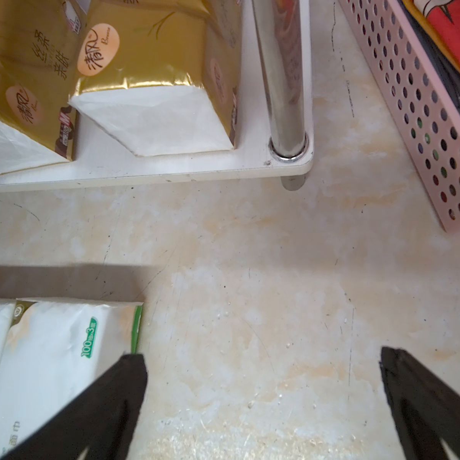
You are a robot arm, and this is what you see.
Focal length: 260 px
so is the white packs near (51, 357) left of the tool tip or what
yep
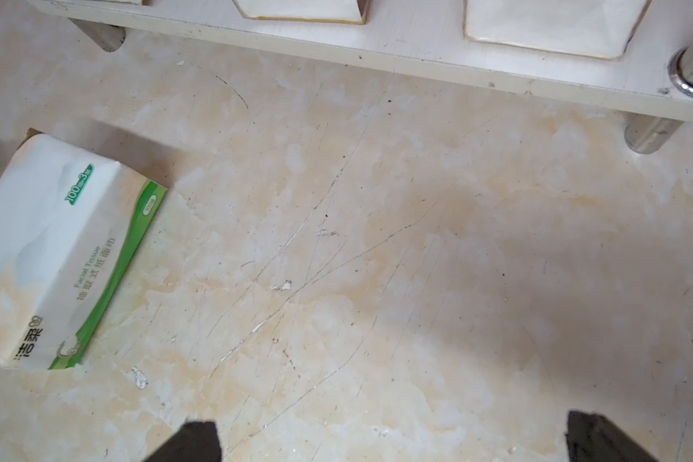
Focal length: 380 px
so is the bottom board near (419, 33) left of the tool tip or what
nope
